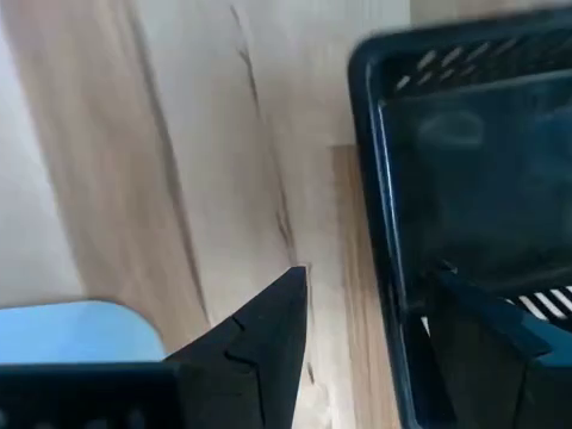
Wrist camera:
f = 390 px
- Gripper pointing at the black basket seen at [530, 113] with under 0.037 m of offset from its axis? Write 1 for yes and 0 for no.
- 0
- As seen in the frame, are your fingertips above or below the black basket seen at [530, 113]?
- The fingertips appear below the black basket seen at [530, 113] in the frame.
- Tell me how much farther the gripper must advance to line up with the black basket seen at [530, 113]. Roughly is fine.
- 6 cm more.
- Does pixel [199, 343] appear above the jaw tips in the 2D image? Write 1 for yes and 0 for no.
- 0.
